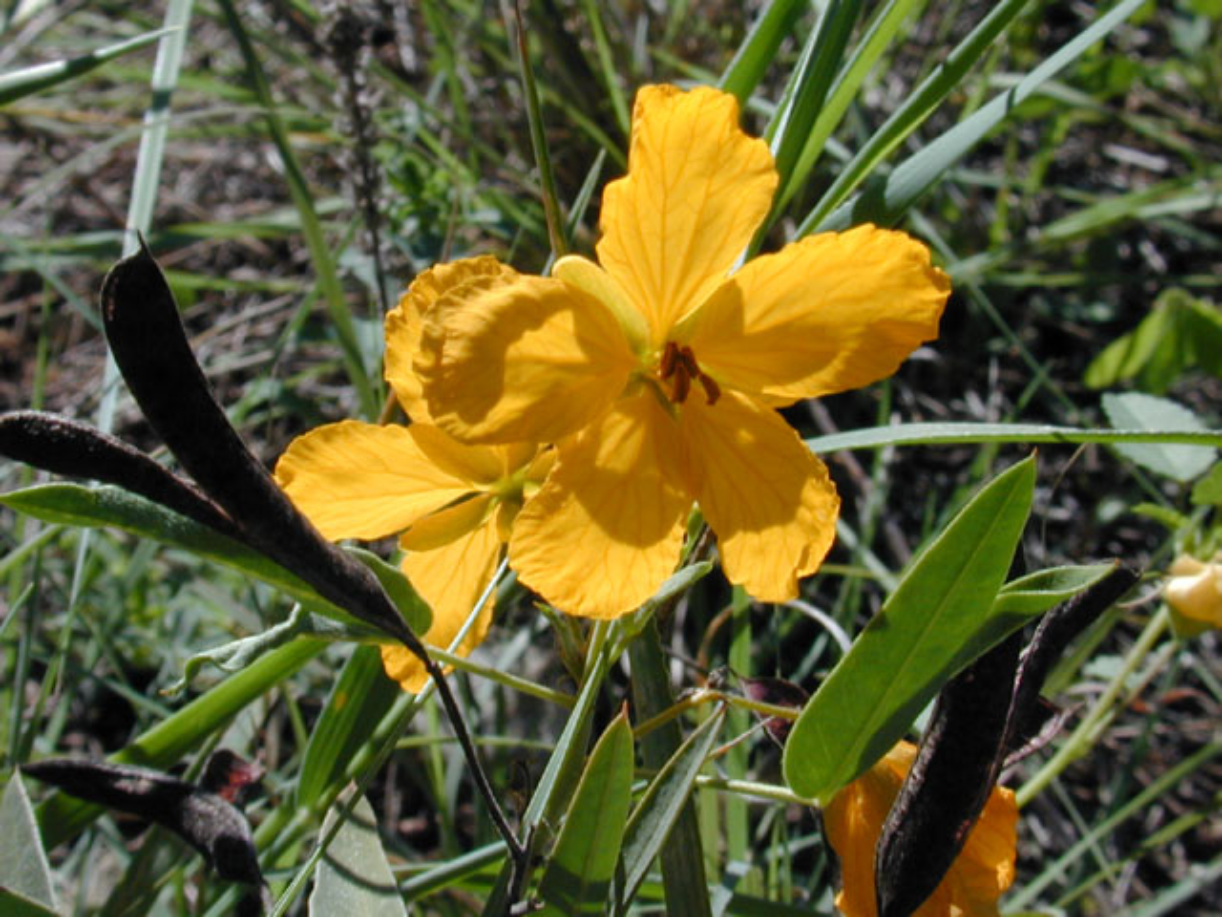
Q: I want to know how far the yellow flower at (674, 365) is from the camera. In inches, please. Roughly is fine.
A: 5
Q: Depth estimate for the curved black seed pod at (220, 446), please. In inches, please. Roughly is fine.
A: 4
Q: Estimate the real-world distance between the green leaf at (915, 642) and the yellow flower at (674, 365). In inches, please. Roughly is fine.
A: 1
Q: Report the depth value at the large yellow petal at (820, 316). In inches, please. Roughly is fine.
A: 5
Q: How far apart are pixel (825, 106) and pixel (936, 589) in real space, point to point? In inches, please. Roughly is fine.
A: 2
Q: How far away from the viewer does pixel (825, 106) sit? In inches, please. Roughly is fine.
A: 6
Q: Could you estimate how far the green leaf at (915, 642) is from the camera? In inches, please. Roughly is fine.
A: 5
Q: Nearer to camera: pixel (25, 444), or pixel (419, 549)?
A: pixel (25, 444)
